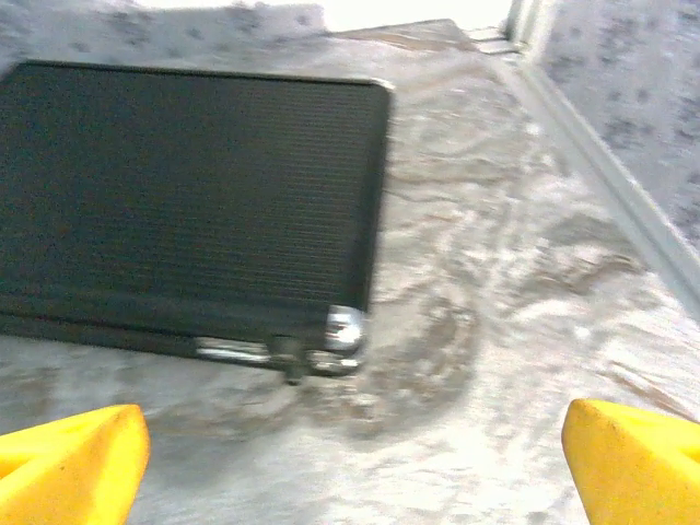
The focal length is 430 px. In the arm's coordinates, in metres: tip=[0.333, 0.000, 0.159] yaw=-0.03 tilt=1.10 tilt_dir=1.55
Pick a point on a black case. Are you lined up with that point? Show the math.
Black case: at (186, 197)
Spot straight below the gripper: (366, 514)
Error right in the picture ≈ -0.094 m
Error up in the picture ≈ 0.146 m
Picture right, in the arm's axes = (cos(yaw), sin(yaw)) = (cos(-0.03), sin(-0.03)) = (1.000, -0.030)
Picture up, in the arm's axes = (-sin(yaw), cos(yaw)) = (0.030, 1.000)
Move = error right × picture right + error up × picture up = -0.094 × (1.000, -0.030) + 0.146 × (0.030, 1.000) = (-0.090, 0.149) m
Target = tip + move = (0.333, 0.000) + (-0.090, 0.149) = (0.243, 0.149) m
Length of the move = √((-0.090)² + 0.149²) = 0.174 m
Lined up (within 0.02 m)? 0.174 ≥ 0.02, so no
